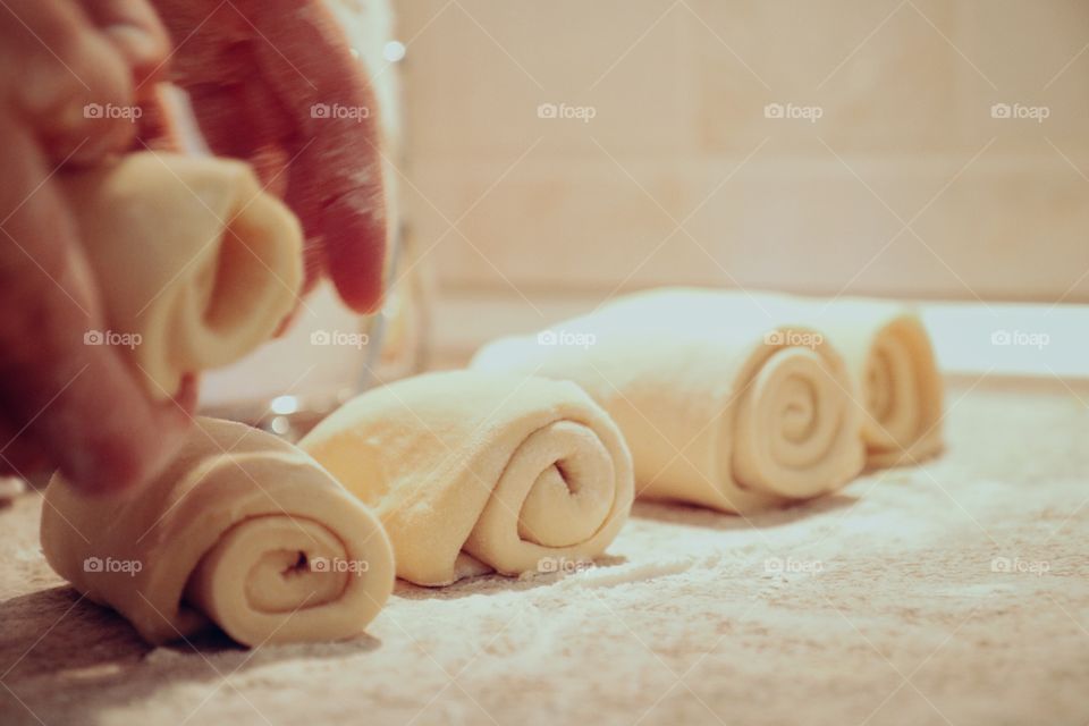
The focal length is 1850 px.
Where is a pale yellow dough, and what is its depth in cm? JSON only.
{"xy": [707, 396], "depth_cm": 44.0}
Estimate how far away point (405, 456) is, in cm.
40.0
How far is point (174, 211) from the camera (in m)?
0.320
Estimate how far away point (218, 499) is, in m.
0.354
